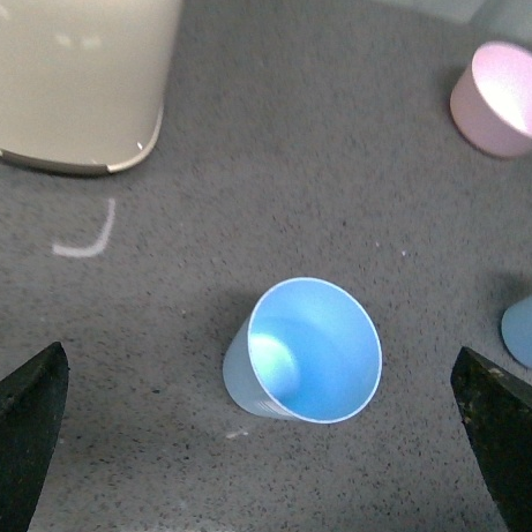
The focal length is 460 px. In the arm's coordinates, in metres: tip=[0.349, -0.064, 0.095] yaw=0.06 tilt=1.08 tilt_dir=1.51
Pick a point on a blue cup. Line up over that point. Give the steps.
Blue cup: pixel (304, 358)
Going straight down, the gripper lands at: (149, 483)
Gap right in the picture ≈ 0.094 m
Gap up in the picture ≈ 0.078 m
Picture right, in the arm's axes = (cos(yaw), sin(yaw)) = (cos(0.06), sin(0.06)) = (0.998, 0.060)
Picture up, in the arm's axes = (-sin(yaw), cos(yaw)) = (-0.060, 0.998)
Move = gap right × picture right + gap up × picture up = 0.094 × (0.998, 0.060) + 0.078 × (-0.060, 0.998) = (0.089, 0.083) m
Target = tip + move = (0.349, -0.064) + (0.089, 0.083) = (0.438, 0.019) m
Length of the move = √(0.089² + 0.083²) = 0.122 m
Lined up before moving (within 0.02 m)? 0.122 ≥ 0.02, so no
